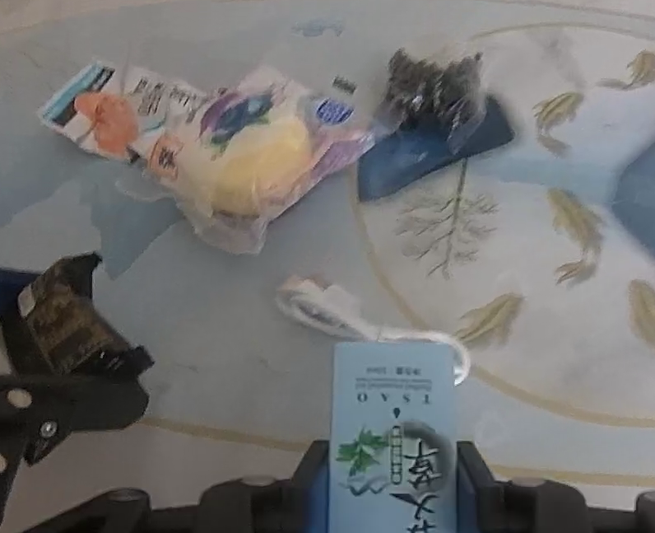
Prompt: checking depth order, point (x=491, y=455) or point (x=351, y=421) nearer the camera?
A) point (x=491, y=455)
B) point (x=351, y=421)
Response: B

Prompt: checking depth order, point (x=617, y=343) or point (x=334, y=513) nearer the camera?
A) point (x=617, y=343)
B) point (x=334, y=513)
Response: B

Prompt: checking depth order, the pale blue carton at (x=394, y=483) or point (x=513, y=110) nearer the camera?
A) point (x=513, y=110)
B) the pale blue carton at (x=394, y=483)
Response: B

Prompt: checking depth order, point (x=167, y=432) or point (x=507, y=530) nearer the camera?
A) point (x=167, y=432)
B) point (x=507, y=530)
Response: B

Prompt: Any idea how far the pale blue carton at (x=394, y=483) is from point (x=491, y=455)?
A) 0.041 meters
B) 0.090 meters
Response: B

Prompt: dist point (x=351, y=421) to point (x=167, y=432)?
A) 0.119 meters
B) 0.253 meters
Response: A

